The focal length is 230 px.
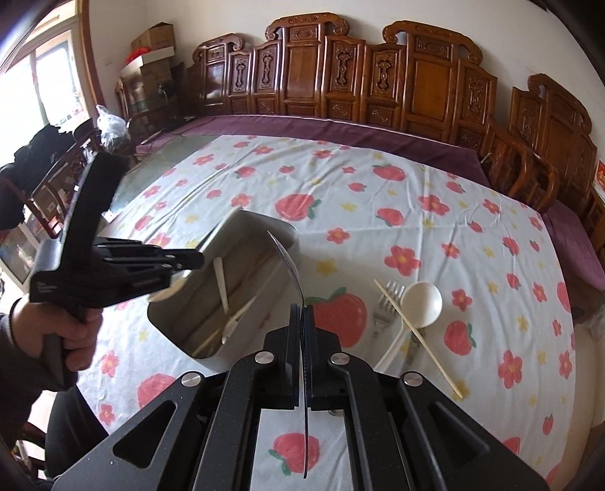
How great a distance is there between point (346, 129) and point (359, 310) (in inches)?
38.06

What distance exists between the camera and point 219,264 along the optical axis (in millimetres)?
328

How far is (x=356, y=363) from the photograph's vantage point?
76 mm

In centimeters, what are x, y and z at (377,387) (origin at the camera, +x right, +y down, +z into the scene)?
(2.5, 4.3, 6.3)

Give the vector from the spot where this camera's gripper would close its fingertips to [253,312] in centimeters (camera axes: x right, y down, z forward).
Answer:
(-5.4, 2.7, 11.9)

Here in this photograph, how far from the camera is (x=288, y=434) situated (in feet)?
0.622

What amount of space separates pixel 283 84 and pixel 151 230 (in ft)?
3.977

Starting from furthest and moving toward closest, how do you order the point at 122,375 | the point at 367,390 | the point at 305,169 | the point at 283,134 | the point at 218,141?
the point at 283,134 > the point at 218,141 > the point at 305,169 > the point at 122,375 > the point at 367,390

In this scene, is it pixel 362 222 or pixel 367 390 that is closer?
pixel 367 390

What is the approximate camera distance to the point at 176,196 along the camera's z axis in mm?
491

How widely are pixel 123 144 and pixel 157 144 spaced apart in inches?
20.81

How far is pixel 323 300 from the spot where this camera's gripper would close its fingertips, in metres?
0.171

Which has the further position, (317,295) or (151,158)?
(151,158)

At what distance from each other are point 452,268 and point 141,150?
5.749 ft

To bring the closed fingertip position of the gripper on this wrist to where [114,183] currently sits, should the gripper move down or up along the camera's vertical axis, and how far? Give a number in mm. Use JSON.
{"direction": "up", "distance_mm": 84}

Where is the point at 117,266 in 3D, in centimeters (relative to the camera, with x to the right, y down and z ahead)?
(-13.1, 0.8, 12.8)

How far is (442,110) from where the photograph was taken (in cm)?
82.3

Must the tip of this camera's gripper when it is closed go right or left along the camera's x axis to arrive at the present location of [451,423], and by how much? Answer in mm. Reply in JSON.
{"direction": "right", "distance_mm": 44}

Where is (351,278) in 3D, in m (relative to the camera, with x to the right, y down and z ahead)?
(0.069, 0.033, 0.315)

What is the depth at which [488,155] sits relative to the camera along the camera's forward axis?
2.372ft

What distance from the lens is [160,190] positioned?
52.1 cm

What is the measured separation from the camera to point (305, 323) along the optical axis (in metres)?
0.105

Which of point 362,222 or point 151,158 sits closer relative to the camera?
point 362,222

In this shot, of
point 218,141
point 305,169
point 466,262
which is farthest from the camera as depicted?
point 218,141

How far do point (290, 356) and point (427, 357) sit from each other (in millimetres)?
231

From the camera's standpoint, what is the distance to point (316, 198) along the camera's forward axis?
1.431 ft

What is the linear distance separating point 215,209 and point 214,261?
0.498 feet
